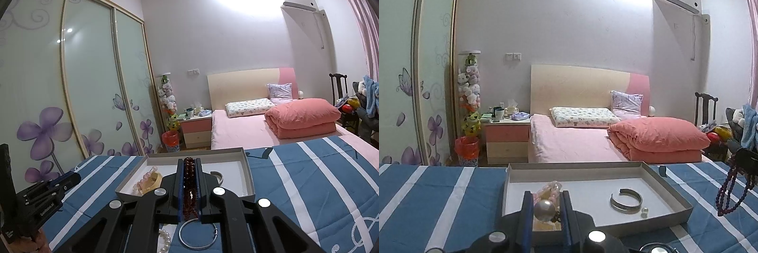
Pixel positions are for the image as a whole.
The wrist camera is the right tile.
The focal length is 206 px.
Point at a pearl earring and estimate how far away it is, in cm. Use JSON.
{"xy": [544, 210], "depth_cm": 11.6}
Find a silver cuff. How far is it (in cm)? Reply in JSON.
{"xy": [626, 202], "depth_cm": 37.3}
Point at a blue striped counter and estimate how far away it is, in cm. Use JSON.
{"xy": [414, 217], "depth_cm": 29.0}
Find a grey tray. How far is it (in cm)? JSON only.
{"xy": [665, 185], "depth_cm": 38.3}
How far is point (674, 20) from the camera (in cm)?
209.1
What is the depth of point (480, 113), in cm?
221.3
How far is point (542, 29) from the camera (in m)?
2.02
